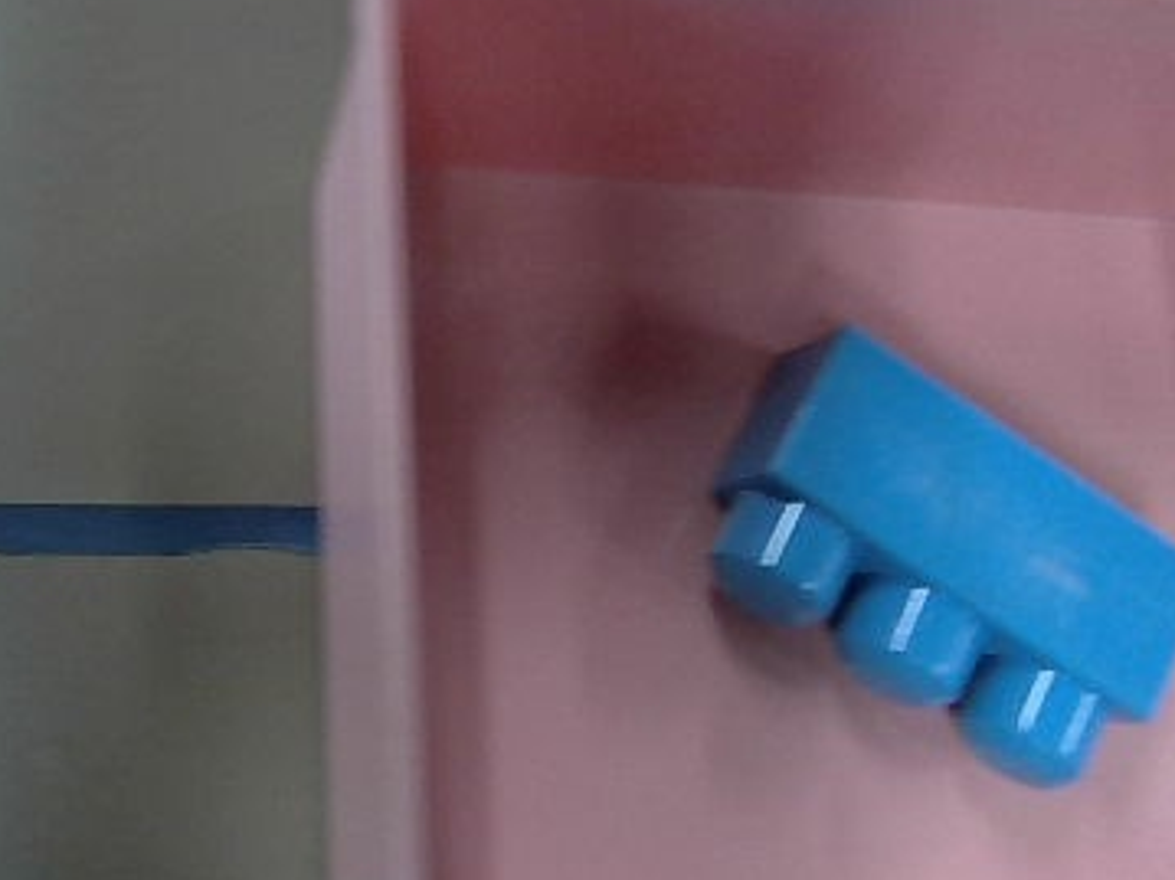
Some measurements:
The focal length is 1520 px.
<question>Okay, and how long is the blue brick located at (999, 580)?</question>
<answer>10.2 cm</answer>
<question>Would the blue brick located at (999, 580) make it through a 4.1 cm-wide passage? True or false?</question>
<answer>False</answer>
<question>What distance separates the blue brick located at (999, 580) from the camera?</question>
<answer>31.3 cm</answer>
